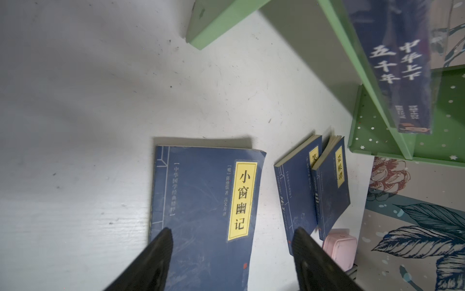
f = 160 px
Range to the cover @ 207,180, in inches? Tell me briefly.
Seen from the camera, the cover @ 207,180 lies at a depth of 7 in.
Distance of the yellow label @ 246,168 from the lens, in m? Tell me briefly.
Looking through the camera, the yellow label @ 246,168 is about 0.20 m away.
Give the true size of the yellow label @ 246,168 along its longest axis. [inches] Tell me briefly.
The longest measurement of the yellow label @ 246,168 is around 4 in.
